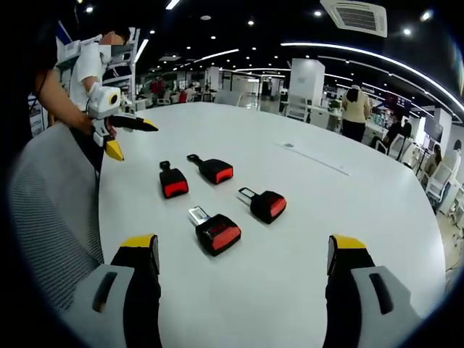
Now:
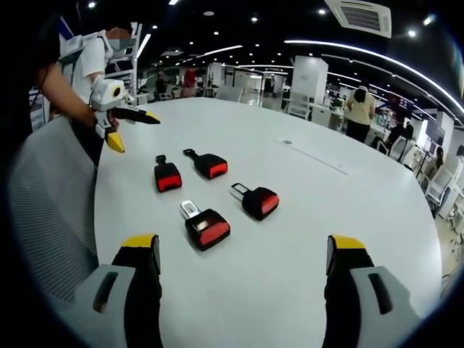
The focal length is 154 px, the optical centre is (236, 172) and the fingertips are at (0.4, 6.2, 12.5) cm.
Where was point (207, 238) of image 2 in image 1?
[219, 243]
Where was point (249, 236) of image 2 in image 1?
[259, 240]
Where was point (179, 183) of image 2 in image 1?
[186, 188]
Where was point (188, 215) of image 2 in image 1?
[198, 221]
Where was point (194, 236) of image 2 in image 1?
[206, 242]
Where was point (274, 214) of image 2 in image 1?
[282, 217]
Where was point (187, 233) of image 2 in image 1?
[198, 239]
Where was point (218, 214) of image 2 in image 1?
[229, 219]
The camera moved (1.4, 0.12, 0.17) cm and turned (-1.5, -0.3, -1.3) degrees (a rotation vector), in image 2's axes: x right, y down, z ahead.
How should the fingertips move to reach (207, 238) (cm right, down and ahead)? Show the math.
Same point in image 1: (219, 243)
Lens distortion: too large to triangulate
Estimated depth: about 18.2 cm
Right of the camera: about -3.7 cm
Down from the camera: about 8.4 cm
Offset = (right, down, depth) - fingertips = (-3.7, 8.4, 18.2) - (0.4, 6.2, 12.5) = (-4.1, 2.2, 5.7) cm
Would closing now pinch that exact spot? no
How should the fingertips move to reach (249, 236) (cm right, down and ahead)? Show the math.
Same point in image 1: (259, 240)
Lens distortion: small
Without the rotation = (259, 240) rotated by (1.5, 0.3, 1.3) degrees = (258, 236)
Shift in x = 258 - 249 = 9 px, too small to triangulate
Estimated depth: about 21.2 cm
Right of the camera: about 1.8 cm
Down from the camera: about 9.4 cm
Offset = (right, down, depth) - fingertips = (1.8, 9.4, 21.2) - (0.4, 6.2, 12.5) = (1.4, 3.2, 8.7) cm
Would closing now pinch that exact spot? no
